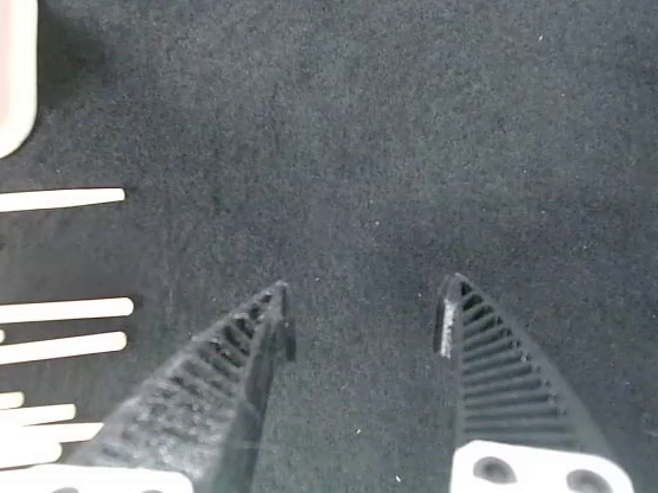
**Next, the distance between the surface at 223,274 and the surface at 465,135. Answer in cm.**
Somewhere around 9.2 cm.

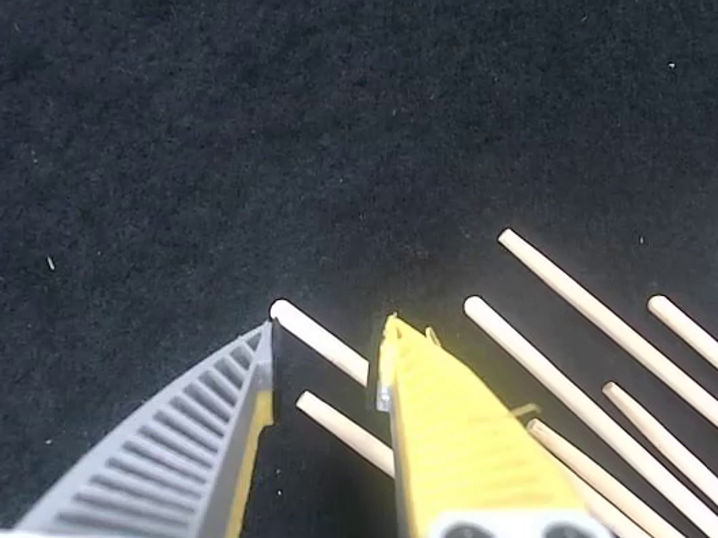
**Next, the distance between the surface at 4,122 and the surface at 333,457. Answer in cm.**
Somewhere around 12.2 cm.

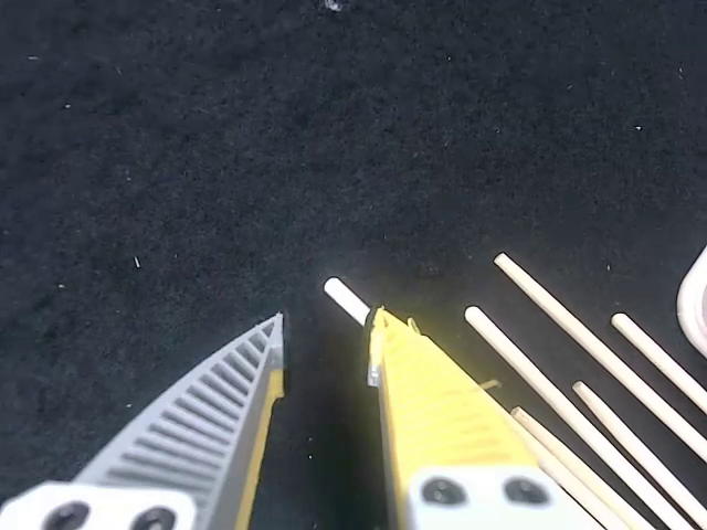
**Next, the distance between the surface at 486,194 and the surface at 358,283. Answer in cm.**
Somewhere around 5.8 cm.

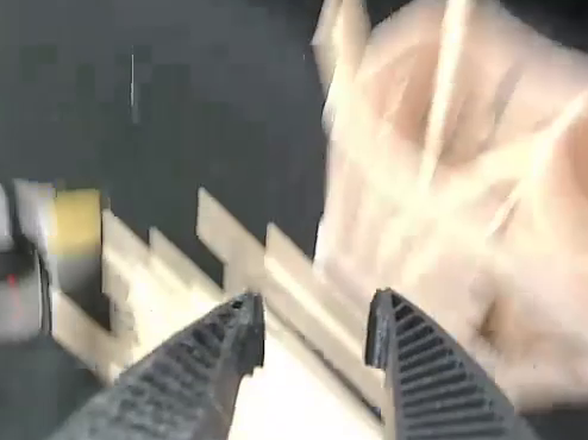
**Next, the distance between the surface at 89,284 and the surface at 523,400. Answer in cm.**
Somewhere around 24.7 cm.

